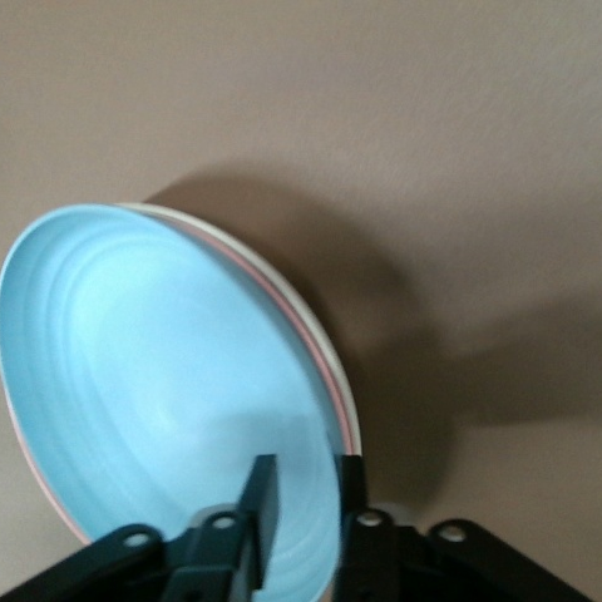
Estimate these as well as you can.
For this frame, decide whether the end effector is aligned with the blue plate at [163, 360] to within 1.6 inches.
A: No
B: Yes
A
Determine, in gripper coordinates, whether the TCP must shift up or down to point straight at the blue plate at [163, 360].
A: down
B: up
B
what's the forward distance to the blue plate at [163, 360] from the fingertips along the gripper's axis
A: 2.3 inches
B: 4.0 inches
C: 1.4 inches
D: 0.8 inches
A
